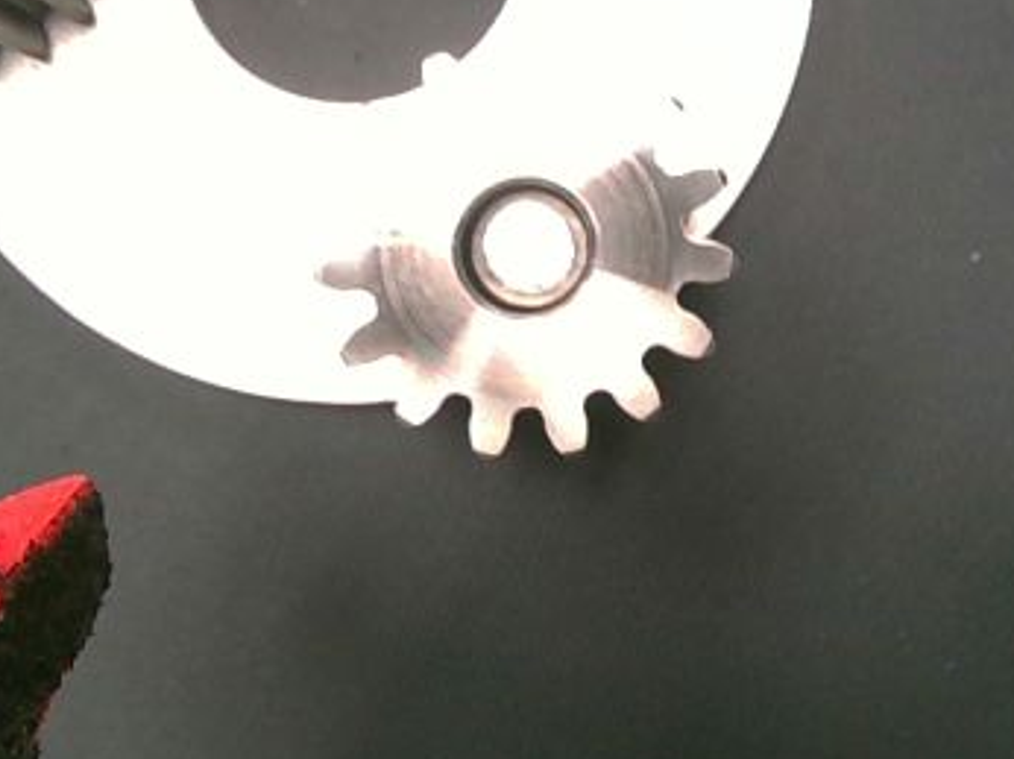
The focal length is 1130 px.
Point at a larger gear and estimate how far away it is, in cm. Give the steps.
Location: (526, 294)
Edge pixels: (509, 178), (582, 447)
Apparent size = sqrt((582 - 509)^2 + (447 - 178)^2) = 279 px
Physical size ≈ 3.4 cm
Distance from the camera = focal length * physical size / apparent size = 1130 * 3.4 / 279 = 13.8 cm
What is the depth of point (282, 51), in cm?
17.3
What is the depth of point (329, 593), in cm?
17.2
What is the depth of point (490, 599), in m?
0.172
